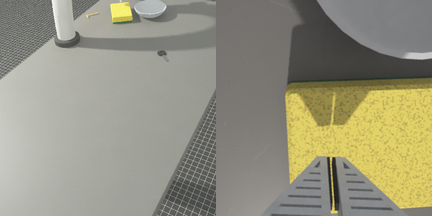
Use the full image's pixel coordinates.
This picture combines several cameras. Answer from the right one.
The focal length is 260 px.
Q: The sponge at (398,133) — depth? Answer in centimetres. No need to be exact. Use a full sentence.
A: The distance from the camera to the sponge at (398,133) is 14 cm.
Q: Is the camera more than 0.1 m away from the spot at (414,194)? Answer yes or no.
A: yes
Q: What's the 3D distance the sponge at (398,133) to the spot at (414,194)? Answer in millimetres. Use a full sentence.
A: The distance from the sponge at (398,133) to the spot at (414,194) is 40 mm.
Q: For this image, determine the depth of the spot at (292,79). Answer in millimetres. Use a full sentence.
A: The estimated depth of the spot at (292,79) from the camera is 156 mm.
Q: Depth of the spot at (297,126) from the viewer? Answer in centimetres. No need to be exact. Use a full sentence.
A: The spot at (297,126) sits 13 cm from the camera.
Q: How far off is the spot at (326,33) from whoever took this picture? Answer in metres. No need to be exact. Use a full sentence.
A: From where the picture was taken, the spot at (326,33) is about 0.15 m away.
